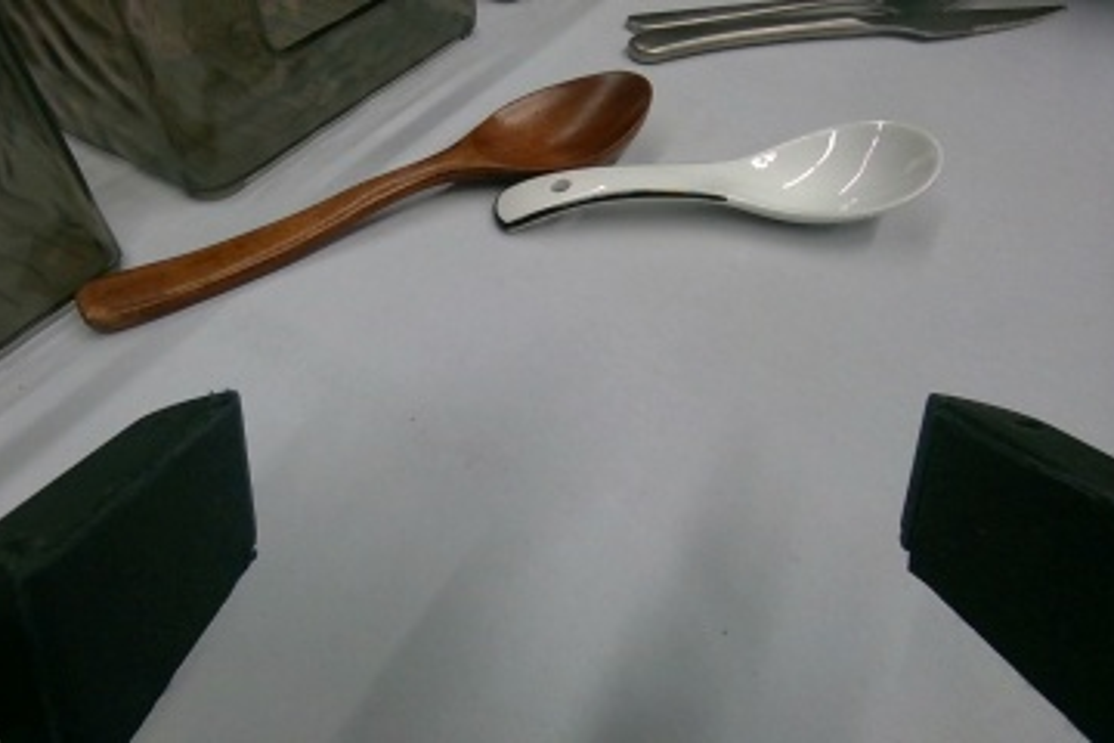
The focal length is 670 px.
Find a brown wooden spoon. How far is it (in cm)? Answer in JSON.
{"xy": [564, 128], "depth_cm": 21.3}
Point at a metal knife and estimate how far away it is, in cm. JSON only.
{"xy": [660, 44], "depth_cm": 27.4}
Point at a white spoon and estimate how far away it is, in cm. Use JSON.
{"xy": [843, 174], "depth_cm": 20.7}
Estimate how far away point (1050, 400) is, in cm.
17.1
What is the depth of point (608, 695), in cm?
12.3
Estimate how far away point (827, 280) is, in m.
0.196
